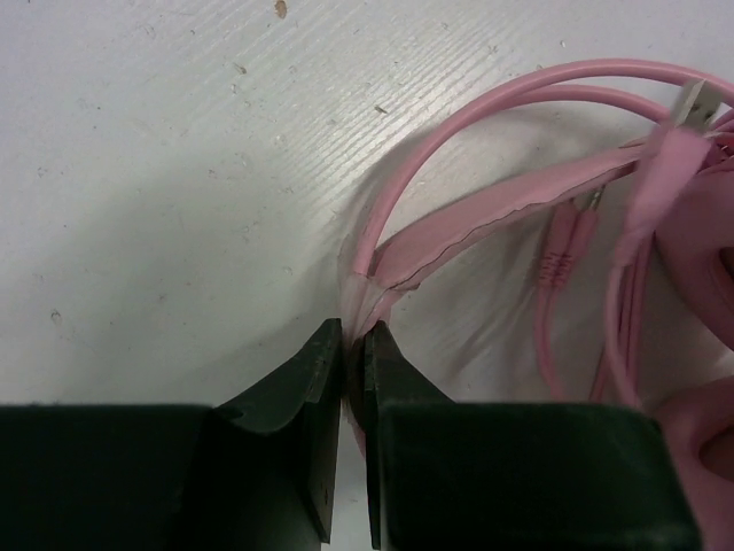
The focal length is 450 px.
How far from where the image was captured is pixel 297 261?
0.162m

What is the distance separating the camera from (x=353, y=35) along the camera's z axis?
0.502 ft

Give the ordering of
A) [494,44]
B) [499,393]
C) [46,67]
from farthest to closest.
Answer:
1. [499,393]
2. [494,44]
3. [46,67]

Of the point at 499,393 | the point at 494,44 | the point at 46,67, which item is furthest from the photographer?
the point at 499,393

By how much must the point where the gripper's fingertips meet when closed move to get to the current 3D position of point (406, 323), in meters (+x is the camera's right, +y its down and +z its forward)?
(0.020, 0.000, 0.024)

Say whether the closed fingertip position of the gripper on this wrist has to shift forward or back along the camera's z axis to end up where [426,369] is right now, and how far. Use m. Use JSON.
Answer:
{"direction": "forward", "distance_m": 0.029}

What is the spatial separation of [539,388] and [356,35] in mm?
156

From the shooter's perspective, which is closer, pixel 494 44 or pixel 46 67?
pixel 46 67

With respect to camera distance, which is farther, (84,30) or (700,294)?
(700,294)

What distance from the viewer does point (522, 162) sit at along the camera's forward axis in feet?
0.565

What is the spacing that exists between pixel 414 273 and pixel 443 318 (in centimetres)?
4.4

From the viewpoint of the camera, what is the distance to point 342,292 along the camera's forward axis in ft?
0.533

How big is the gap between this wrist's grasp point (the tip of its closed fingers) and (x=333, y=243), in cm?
3.4

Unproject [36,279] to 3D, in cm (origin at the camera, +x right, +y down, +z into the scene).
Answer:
(-11.0, -0.1, 14.6)

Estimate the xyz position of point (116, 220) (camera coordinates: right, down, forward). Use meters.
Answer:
(-0.084, -0.020, 0.148)

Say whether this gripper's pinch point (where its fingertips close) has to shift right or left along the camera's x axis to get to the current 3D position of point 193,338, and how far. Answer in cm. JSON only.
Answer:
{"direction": "left", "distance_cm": 5.7}

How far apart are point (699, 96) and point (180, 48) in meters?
0.151

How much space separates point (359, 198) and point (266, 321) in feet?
0.184

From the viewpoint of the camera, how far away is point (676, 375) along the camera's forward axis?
20.2cm

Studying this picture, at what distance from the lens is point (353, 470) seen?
0.180 m

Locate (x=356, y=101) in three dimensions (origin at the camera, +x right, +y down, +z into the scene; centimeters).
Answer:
(-0.5, -6.3, 15.7)

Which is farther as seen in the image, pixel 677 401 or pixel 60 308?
pixel 677 401

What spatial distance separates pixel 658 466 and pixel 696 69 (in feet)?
0.695

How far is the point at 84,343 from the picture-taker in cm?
15.2

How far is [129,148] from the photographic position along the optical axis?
145mm

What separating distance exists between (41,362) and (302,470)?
5.15 inches

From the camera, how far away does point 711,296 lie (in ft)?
0.531
